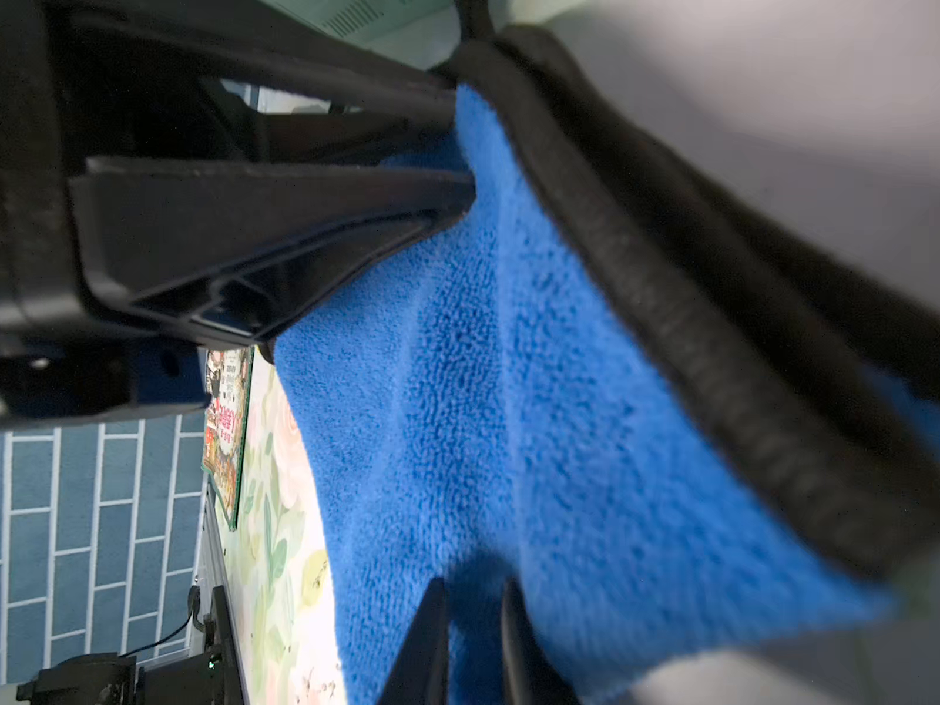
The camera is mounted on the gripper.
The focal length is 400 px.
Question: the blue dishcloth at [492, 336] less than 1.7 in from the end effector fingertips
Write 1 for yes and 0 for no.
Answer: 0

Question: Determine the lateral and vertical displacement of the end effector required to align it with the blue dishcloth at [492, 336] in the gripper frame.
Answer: right 0.2 in; up 2.0 in

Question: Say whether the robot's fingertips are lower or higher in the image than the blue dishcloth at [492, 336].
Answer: lower

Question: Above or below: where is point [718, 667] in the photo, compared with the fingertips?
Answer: below

